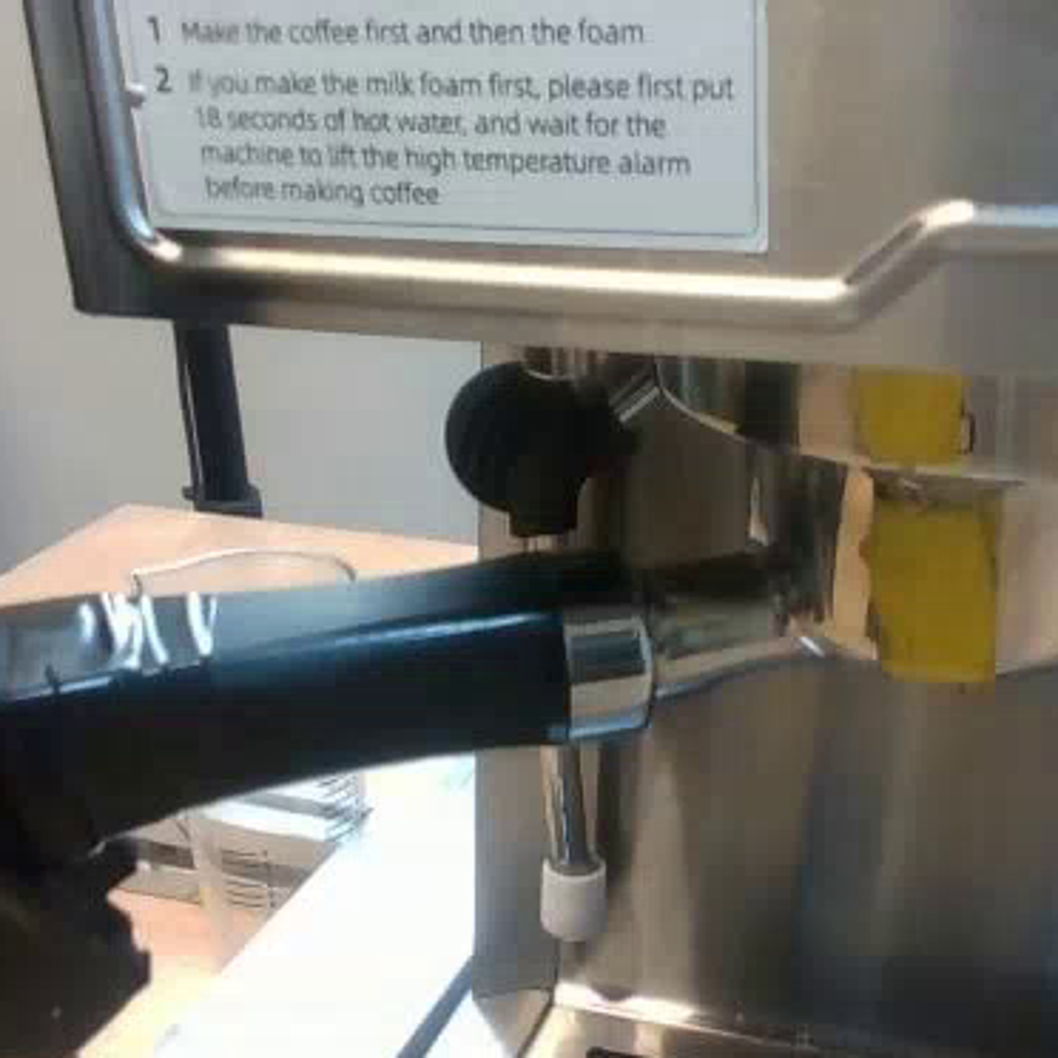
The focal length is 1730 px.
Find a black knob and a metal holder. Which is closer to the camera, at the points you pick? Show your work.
Black knob: pixel (524, 442), depth ≈ 30.1 cm
Metal holder: pixel (979, 584), depth ≈ 22.4 cm
Comparison: 22.4 < 30.1
Closer: metal holder
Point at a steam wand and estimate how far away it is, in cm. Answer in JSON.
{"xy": [567, 826], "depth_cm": 33.9}
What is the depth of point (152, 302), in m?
0.198
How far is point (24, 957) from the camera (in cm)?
21.0
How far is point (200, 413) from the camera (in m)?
1.002
